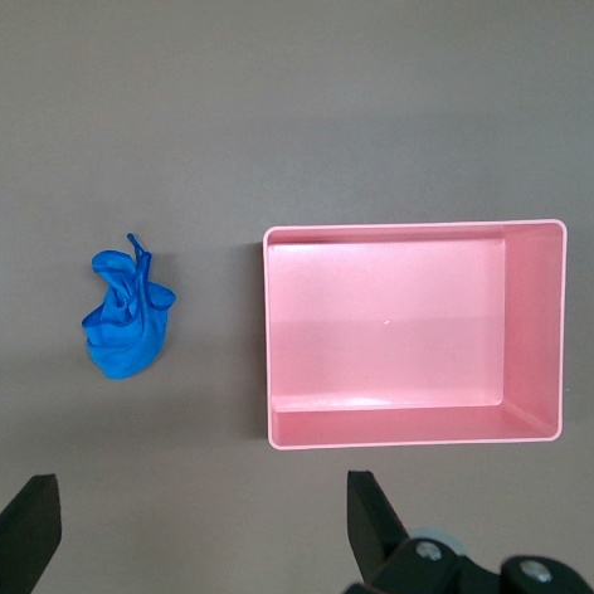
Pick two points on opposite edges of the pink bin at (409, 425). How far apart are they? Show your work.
Physical size: about 33.2 cm
Edge pixels: (266, 338), (563, 331)
Size in the image = sqrt((563 - 266)^2 + (338 - 331)^2) = 297 px
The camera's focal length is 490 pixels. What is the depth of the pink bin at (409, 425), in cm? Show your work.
Depth = focal length * physical size / size in the image = 490 * 33.2 / 297 = 54.8 cm
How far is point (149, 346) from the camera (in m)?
0.592
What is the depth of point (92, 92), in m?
0.592
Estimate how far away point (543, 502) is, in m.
0.634
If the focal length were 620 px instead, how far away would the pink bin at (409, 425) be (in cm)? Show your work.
Depth = focal length * physical size / size in the image = 620 * 33.2 / 297 = 69.3 cm
